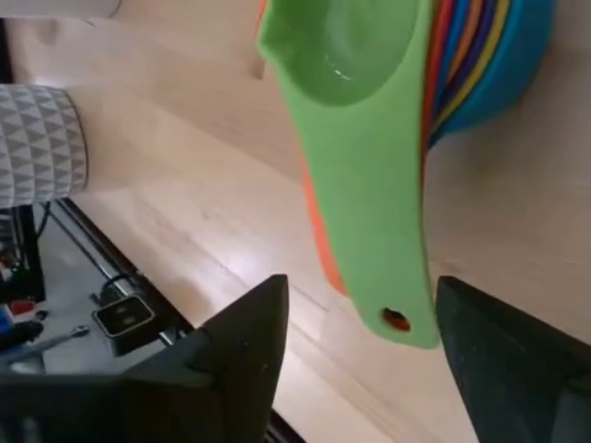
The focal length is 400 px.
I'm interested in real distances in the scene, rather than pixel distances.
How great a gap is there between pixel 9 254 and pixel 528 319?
34.57 inches

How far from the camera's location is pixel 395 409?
218 millimetres

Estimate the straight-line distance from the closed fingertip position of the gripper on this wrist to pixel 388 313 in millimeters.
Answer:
25

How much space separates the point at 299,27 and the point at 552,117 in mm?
93

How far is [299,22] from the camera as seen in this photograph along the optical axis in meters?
0.115

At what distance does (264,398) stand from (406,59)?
8.0 centimetres

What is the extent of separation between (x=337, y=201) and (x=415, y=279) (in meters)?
0.032

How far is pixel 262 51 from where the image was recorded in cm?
11.9

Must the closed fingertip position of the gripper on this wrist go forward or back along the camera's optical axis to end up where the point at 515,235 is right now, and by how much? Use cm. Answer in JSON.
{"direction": "forward", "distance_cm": 4.3}

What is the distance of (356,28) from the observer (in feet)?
0.353

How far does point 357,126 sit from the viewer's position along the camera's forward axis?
104mm

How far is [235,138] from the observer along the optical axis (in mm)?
267

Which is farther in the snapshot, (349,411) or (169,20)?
(169,20)

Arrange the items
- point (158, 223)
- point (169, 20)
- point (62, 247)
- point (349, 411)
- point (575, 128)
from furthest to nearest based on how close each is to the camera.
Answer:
point (62, 247), point (158, 223), point (169, 20), point (349, 411), point (575, 128)

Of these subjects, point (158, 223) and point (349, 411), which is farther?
point (158, 223)

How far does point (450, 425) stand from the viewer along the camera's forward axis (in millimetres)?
193

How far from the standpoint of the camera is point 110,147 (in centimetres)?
41.6

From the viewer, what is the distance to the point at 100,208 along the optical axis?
1.558ft

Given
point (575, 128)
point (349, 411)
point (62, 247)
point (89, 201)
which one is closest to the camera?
point (575, 128)

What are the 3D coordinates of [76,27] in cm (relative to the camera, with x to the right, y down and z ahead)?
(-21.3, -19.1, 41.0)

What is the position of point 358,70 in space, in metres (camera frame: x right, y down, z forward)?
(0.018, -0.042, 0.109)

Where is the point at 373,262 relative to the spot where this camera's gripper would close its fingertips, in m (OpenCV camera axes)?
(0.003, -0.006, 0.010)

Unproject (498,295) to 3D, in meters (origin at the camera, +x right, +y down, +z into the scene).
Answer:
(0.085, 0.031, 0.161)

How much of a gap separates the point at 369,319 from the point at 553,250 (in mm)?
76

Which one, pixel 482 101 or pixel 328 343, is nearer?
pixel 482 101

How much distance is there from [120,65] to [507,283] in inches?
13.94

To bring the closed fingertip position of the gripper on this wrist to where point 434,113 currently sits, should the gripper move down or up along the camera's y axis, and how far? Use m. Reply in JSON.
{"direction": "up", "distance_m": 0.045}
